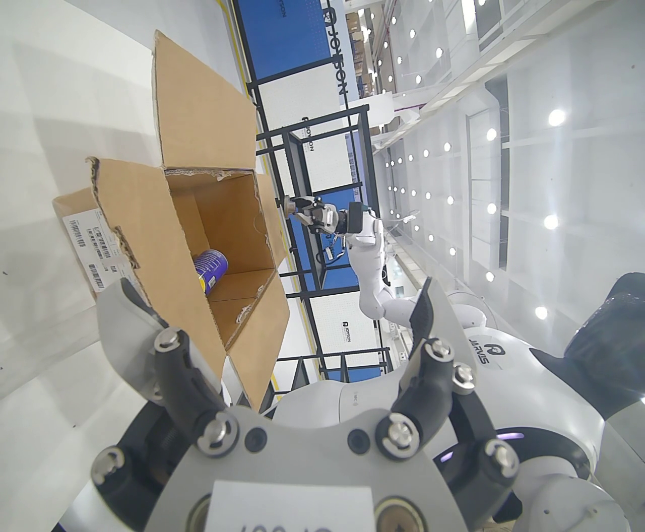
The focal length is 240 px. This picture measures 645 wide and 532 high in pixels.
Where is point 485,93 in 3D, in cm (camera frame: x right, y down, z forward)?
(311.5, -312.0, 398.0)

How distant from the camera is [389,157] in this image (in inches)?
237.38

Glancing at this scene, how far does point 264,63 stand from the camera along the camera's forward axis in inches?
109.27

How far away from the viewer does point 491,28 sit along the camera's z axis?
323.4 cm

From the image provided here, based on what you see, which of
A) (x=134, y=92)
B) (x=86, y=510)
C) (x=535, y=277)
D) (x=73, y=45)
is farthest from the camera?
(x=535, y=277)

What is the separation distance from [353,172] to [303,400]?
302.3 centimetres

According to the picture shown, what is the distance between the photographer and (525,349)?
438 millimetres

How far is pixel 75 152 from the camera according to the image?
0.298 m

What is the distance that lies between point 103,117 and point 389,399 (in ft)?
2.377

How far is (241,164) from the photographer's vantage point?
42.4 centimetres

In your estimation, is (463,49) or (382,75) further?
(382,75)

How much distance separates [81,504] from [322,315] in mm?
3604

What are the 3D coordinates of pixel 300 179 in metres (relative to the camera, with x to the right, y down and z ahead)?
(-0.038, -0.451, 1.192)

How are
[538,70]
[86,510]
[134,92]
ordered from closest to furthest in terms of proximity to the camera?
1. [86,510]
2. [134,92]
3. [538,70]

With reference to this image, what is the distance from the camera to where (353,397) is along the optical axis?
0.549 metres

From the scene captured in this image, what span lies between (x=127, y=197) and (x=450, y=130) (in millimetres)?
6241

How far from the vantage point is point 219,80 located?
0.305 m

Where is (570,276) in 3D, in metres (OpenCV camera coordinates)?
(4.345, 0.103, 3.698)

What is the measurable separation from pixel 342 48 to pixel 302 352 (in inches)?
153.67

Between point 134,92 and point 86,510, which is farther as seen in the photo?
point 134,92

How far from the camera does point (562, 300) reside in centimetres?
391.6

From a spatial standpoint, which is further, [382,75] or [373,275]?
[382,75]

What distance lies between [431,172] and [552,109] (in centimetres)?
247.6
